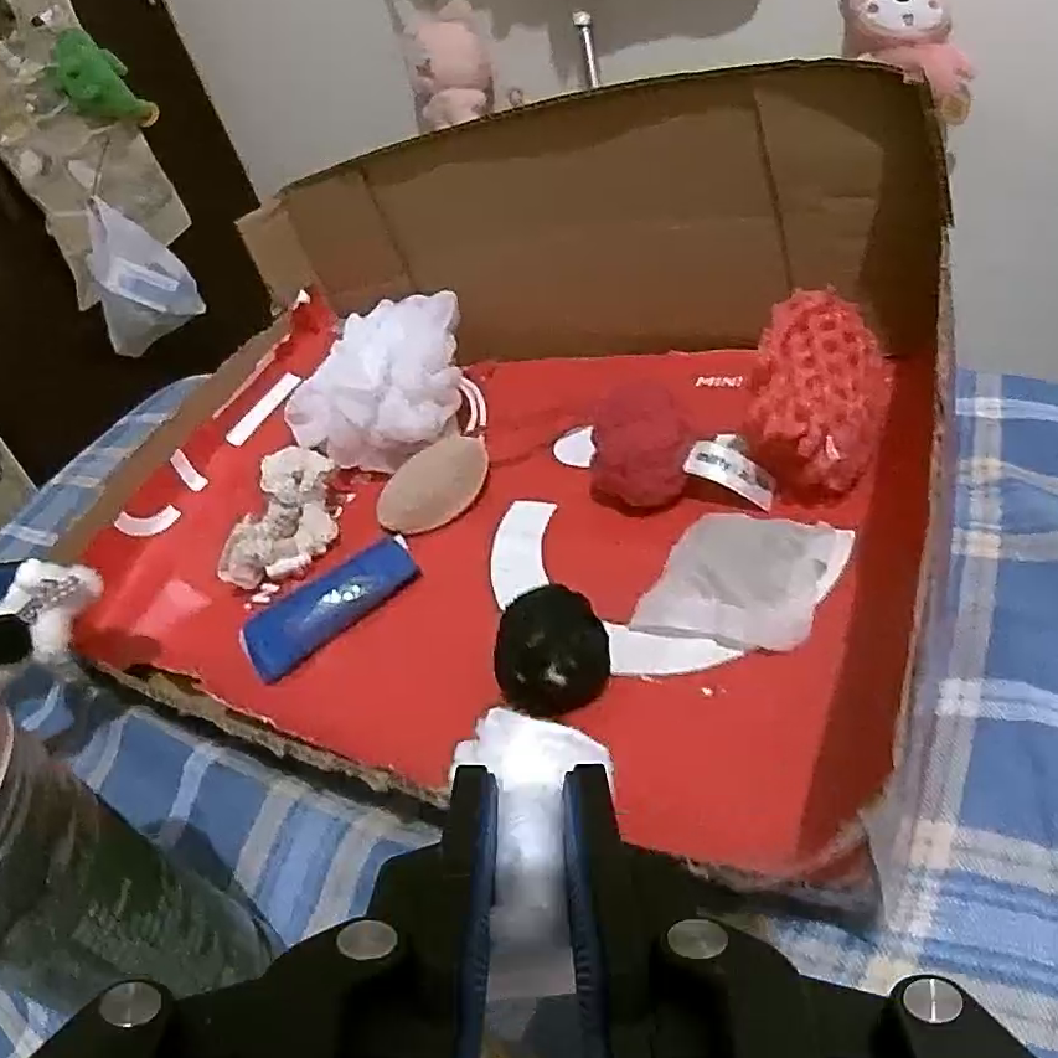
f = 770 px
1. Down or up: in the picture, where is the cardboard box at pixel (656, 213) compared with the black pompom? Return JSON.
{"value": "up"}
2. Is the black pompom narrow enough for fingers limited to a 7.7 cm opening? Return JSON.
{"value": true}
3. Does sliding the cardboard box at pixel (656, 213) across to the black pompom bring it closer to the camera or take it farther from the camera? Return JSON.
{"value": "closer"}
